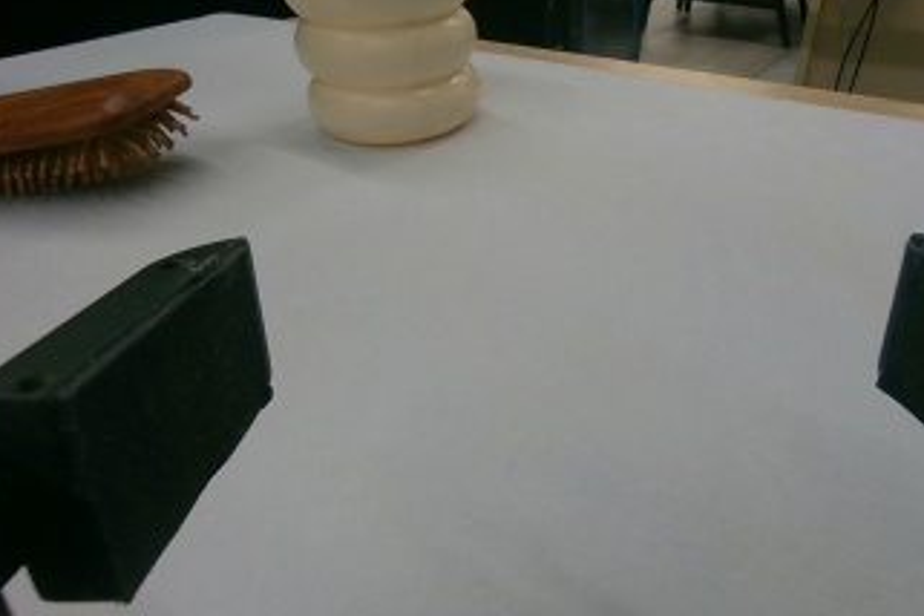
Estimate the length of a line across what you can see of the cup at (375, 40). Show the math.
Real size: about 9.9 cm
Edge pixels: (296, 46), (477, 33)
Size in the image = sqrt((477 - 296)^2 + (46 - 33)^2) = 181 px
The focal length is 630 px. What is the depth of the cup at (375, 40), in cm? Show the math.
Depth = focal length * real size / size in the image = 630 * 9.9 / 181 = 34.5 cm
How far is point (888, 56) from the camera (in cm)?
134.8
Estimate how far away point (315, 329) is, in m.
0.221
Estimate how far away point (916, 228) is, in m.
0.266
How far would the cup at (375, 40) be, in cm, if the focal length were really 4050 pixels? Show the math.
Depth = focal length * real size / size in the image = 4050 * 9.9 / 181 = 221.5 cm
